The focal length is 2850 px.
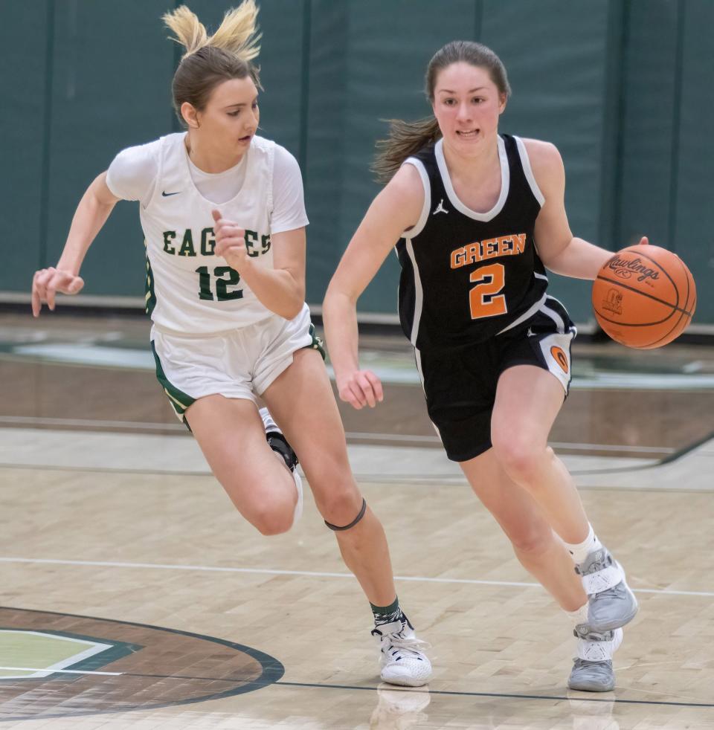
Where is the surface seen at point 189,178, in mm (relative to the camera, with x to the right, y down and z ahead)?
(-467, -519, 7953)

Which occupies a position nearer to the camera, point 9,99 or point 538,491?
point 538,491

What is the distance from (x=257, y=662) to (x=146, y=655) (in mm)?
324

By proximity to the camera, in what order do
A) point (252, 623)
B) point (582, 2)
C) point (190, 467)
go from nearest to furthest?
point (252, 623), point (190, 467), point (582, 2)

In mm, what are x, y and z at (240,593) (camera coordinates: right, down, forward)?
(-393, 773, 9648)

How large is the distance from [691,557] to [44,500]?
3109 millimetres

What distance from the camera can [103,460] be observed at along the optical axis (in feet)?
47.3

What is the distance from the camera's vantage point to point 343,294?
7.27 meters

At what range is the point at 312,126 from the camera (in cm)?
2825

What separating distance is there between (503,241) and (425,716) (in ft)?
4.27

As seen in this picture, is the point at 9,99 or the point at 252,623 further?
the point at 9,99

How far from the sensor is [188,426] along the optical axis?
26.7 ft

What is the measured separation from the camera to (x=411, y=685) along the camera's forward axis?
25.1 feet

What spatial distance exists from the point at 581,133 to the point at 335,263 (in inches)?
121

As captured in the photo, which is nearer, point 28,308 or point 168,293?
point 168,293

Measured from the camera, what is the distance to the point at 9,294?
95.7 feet

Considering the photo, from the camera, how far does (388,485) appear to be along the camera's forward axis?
13.4 meters

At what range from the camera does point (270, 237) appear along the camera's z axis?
8.02 metres

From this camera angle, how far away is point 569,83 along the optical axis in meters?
26.7

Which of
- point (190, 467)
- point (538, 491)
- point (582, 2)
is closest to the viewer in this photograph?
point (538, 491)

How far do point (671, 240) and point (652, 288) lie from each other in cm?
1968

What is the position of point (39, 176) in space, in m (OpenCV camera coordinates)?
(-3.21, -1.91, 28.86)

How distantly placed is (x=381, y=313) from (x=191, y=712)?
20.9m
